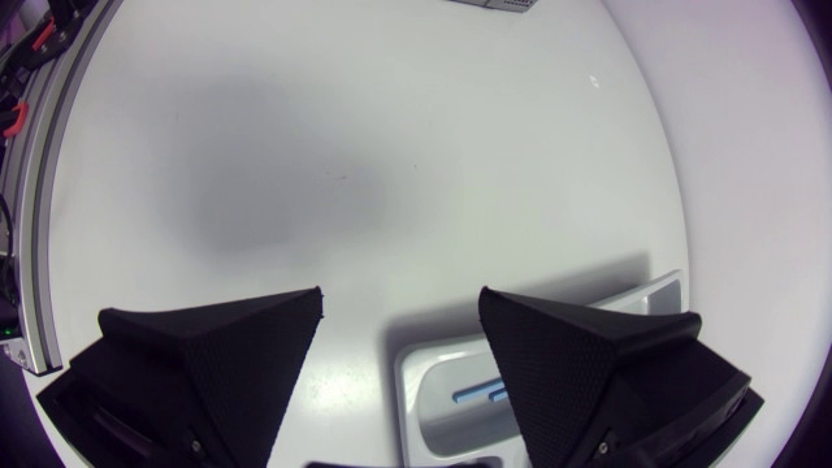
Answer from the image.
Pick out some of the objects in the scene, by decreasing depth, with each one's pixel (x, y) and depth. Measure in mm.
blue plastic stick: [494, 385]; 193 mm
light gray plastic tray: [454, 406]; 185 mm

